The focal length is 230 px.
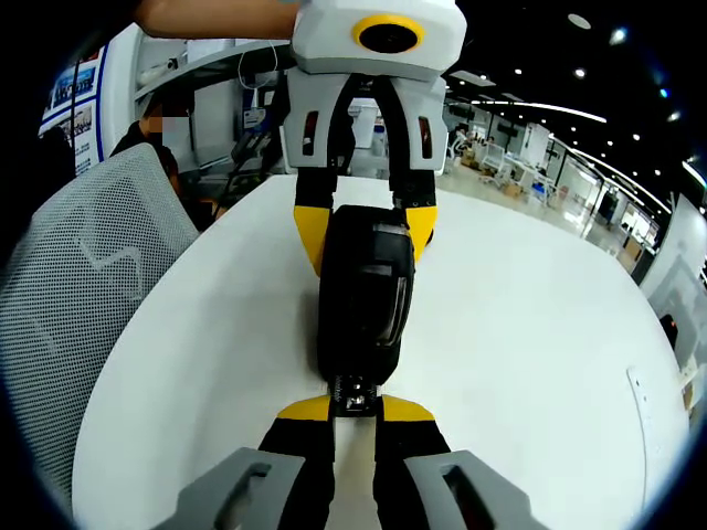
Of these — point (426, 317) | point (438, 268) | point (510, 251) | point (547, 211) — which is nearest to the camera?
point (426, 317)

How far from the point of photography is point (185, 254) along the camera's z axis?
0.736 feet

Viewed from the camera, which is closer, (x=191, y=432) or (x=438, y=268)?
(x=191, y=432)

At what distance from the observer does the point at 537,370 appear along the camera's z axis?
148mm

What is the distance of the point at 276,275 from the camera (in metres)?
0.211

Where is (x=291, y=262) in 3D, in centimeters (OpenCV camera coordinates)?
(-6.6, -2.0, 22.9)

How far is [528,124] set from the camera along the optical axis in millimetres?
3186

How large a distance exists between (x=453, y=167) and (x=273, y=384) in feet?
15.763

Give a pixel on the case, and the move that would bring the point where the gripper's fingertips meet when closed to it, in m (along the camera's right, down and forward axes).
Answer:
(365, 293), offset (0.000, -0.057, -0.023)

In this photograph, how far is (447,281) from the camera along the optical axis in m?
0.226

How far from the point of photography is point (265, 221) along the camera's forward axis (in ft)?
0.954

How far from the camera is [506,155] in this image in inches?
135.76

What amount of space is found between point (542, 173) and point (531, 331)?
4921 mm

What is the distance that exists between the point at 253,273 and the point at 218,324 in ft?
0.217

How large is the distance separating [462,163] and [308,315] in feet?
16.668

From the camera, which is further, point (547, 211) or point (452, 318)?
point (547, 211)

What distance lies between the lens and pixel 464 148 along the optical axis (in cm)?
384.7

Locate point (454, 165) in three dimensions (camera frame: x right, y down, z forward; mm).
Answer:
(1982, -2370, 4033)
